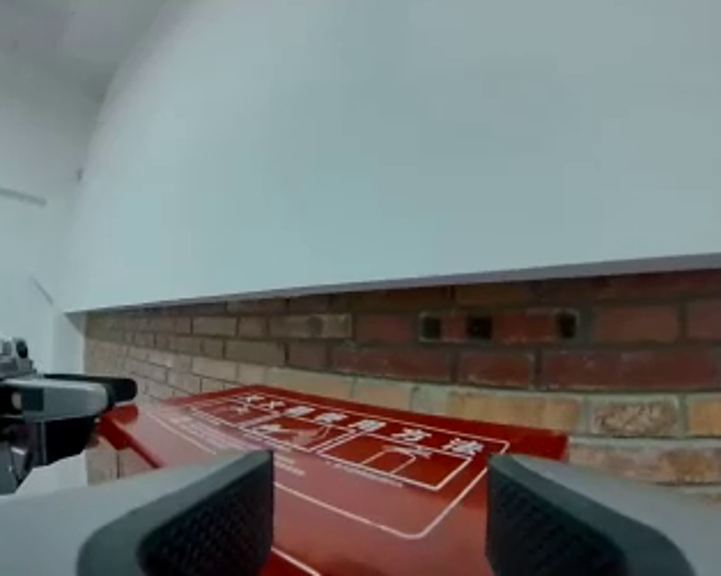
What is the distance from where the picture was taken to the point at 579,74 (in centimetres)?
29.5

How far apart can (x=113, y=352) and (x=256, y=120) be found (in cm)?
144.3

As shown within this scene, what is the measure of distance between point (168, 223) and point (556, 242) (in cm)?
87.4

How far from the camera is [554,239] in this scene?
0.303 m

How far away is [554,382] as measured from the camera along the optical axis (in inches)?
15.95

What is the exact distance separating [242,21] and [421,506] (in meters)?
1.113

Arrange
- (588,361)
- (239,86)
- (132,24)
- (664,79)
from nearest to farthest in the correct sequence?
(664,79)
(588,361)
(239,86)
(132,24)

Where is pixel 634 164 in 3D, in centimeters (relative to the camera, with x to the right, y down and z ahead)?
(25.8, -11.6, 26.1)

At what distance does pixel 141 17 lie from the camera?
1.536 metres

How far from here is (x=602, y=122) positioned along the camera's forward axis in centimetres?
28.0

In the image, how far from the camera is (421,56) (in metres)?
0.421

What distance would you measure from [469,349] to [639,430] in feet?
0.812

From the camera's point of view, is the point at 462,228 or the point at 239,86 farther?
the point at 239,86

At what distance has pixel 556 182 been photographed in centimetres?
30.5

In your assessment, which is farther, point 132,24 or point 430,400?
point 132,24

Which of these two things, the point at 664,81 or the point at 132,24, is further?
the point at 132,24

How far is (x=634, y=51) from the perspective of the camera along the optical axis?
25.8cm

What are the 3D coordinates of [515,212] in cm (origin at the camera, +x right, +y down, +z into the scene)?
(15.8, -7.7, 32.9)

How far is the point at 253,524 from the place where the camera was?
0.096 m

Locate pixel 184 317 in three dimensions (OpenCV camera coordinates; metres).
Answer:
(-0.544, 0.095, 1.021)

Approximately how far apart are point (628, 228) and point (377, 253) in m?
0.276

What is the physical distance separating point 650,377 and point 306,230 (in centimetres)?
50.2

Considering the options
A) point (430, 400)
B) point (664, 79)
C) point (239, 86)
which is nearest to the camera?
point (664, 79)
